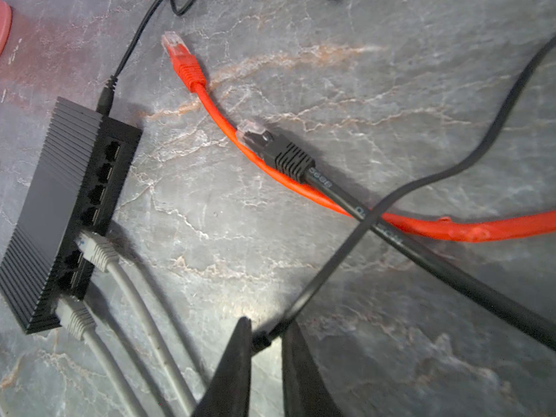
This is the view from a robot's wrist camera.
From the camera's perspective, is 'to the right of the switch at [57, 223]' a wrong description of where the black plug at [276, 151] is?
no
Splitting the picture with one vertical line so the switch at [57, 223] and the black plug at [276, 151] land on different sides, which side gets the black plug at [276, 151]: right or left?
right
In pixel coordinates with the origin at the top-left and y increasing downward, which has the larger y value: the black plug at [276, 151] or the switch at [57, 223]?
the switch
